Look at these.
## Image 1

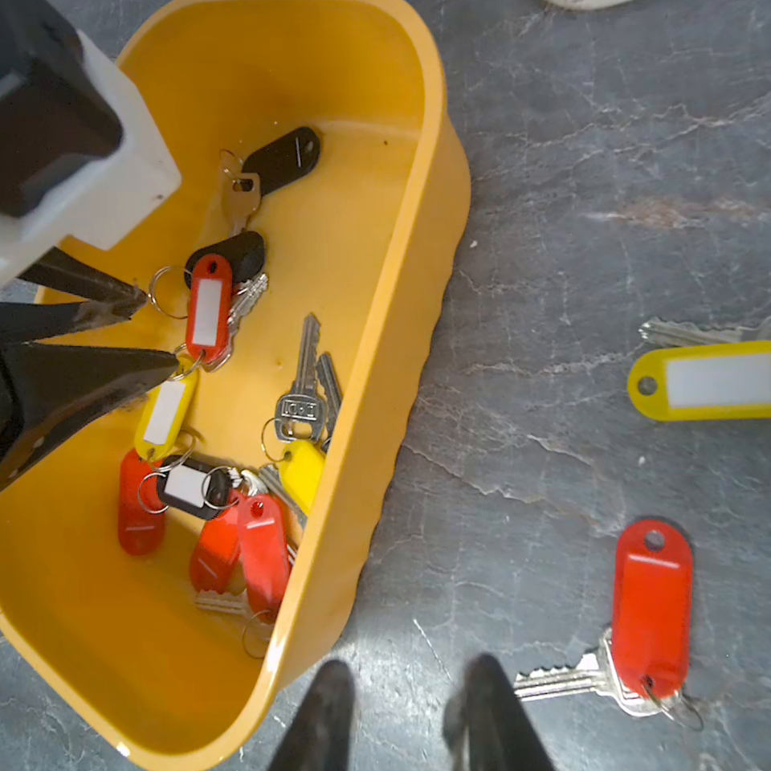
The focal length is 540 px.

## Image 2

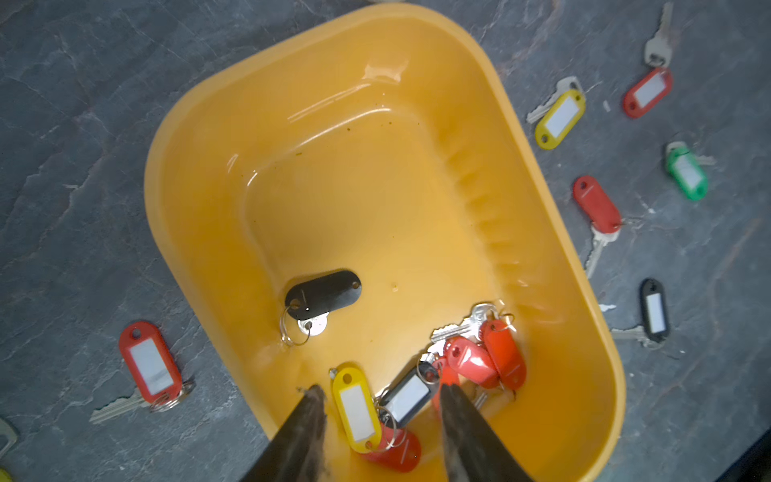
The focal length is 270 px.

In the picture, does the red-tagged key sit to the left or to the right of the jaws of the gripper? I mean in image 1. right
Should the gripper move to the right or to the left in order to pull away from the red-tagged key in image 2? left
